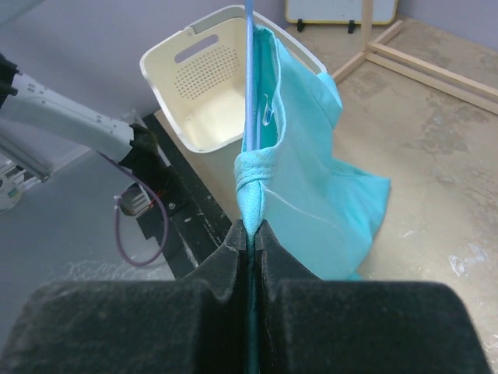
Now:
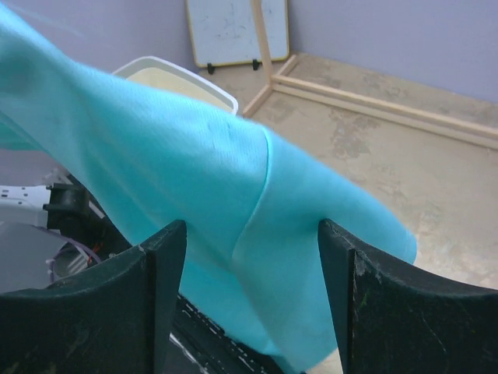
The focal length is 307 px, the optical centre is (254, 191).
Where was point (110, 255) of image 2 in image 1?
[170, 204]
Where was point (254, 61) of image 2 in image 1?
[351, 22]
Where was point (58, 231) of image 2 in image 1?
[130, 170]
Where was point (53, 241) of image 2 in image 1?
[123, 180]
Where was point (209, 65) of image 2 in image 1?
[300, 21]
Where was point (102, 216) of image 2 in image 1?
[168, 164]
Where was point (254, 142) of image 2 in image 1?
moved
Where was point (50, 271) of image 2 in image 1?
[116, 207]
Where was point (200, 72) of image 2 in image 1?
[288, 28]
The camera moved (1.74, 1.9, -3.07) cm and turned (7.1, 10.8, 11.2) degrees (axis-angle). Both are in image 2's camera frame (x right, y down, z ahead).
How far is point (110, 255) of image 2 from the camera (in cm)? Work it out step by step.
In image 1: (170, 204)
Lens distortion: small
Without the rotation = (170, 204) rotated by (-7.1, -10.8, -11.2) degrees = (110, 268)
Parallax in y = 268 - 255 = 13 px
Pixels from centre = 268 - 191 = 77 px
Depth = (focal length * move down - pixels from centre * move ahead) / parallax = (307 * 1.9 - 77 * (-3.07)) / 13 = (583.3 - (-236.39)) / 13 = 819.69 / 13 = 63.1 cm
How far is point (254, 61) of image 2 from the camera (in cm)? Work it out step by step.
In image 1: (351, 22)
Lens distortion: small
Without the rotation = (351, 22) rotated by (-7.1, -10.8, -11.2) degrees = (259, 64)
Parallax in x = 259 - 254 = 5 px, too small to triangulate
Depth by eye ~ 93.4 cm
